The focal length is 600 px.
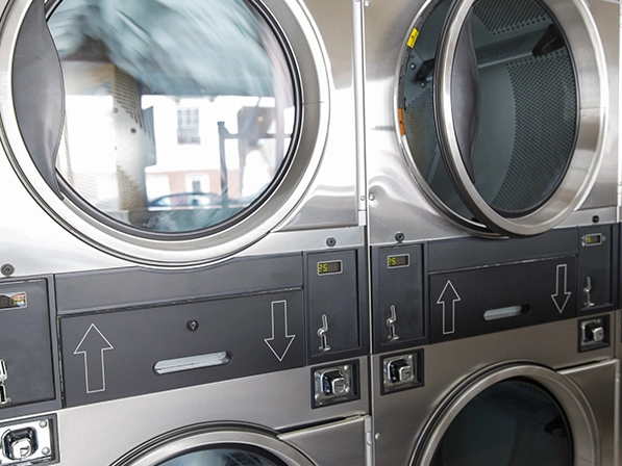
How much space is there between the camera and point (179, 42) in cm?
148

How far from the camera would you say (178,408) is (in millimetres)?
1424

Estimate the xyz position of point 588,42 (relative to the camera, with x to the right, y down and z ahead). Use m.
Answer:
(0.90, -0.62, 1.96)

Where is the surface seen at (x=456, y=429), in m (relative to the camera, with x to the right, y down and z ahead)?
(0.46, 0.61, 1.88)

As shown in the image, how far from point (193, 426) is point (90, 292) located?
16.3 inches

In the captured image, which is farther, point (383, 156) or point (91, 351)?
point (383, 156)

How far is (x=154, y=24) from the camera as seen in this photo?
147 centimetres

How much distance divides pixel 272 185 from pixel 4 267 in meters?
0.66

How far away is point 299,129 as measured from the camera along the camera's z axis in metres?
1.58

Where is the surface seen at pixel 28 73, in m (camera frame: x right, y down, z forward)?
(-0.59, -0.33, 1.23)

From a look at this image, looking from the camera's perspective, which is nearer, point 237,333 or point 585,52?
point 237,333

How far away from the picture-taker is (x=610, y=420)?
213 cm

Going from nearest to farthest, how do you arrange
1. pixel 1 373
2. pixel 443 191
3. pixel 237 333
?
pixel 1 373 < pixel 237 333 < pixel 443 191

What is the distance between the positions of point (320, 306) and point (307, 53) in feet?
2.15

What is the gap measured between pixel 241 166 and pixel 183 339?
1.54ft

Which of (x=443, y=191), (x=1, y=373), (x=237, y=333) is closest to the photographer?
(x=1, y=373)

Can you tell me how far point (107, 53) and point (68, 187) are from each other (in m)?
0.34

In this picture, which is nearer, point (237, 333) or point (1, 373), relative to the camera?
point (1, 373)

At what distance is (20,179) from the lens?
4.05 ft

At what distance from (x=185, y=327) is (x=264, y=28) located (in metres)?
0.79

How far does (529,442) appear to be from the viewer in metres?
2.02

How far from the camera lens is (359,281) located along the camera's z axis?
5.33 ft

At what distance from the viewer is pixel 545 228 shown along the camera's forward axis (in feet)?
5.81
